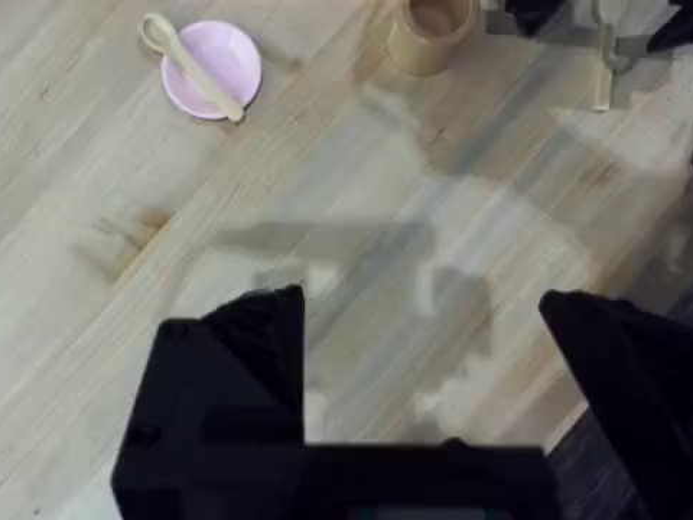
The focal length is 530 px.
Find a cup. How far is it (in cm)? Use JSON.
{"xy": [432, 22], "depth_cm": 41.6}
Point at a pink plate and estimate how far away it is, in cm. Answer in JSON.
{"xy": [220, 45], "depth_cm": 42.6}
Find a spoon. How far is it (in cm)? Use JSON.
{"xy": [159, 33], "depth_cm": 42.3}
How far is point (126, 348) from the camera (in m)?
0.426
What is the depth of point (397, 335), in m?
0.430
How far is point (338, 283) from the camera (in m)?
0.430
